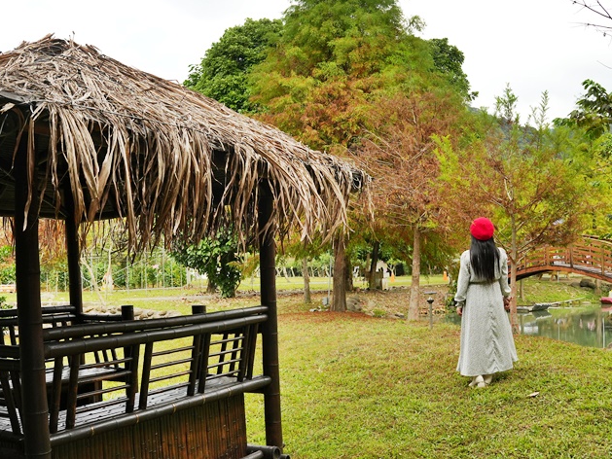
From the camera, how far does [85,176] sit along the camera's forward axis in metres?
3.02

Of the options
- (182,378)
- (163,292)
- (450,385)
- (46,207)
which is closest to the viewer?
(46,207)

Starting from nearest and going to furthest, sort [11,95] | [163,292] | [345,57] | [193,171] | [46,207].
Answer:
[11,95] → [193,171] → [46,207] → [345,57] → [163,292]

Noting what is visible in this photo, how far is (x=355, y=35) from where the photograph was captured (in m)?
14.1

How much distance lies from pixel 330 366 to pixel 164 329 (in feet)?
17.1

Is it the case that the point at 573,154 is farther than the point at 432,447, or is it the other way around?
the point at 573,154

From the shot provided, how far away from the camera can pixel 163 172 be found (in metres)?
3.42

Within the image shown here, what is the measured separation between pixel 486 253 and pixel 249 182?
11.5 ft

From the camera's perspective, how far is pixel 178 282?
26475 millimetres

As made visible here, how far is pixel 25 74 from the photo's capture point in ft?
11.2

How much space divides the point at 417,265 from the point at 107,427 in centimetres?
1080

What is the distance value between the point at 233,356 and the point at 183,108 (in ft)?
5.69

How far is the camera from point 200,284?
83.1 ft

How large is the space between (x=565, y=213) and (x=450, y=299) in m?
7.61

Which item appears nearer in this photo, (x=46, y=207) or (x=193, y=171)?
(x=193, y=171)

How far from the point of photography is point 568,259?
62.4 feet

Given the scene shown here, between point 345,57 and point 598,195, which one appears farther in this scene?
point 345,57

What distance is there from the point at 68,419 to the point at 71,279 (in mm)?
2814

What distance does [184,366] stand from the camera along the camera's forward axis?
937 cm

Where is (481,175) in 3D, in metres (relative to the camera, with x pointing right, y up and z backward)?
(2.52, 0.77, -9.90)

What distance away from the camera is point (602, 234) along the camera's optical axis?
13507 mm

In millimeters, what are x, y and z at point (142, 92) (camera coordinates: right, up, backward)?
(-959, 800, -3993)

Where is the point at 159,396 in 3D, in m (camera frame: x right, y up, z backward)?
(-0.90, -1.03, -4.13)
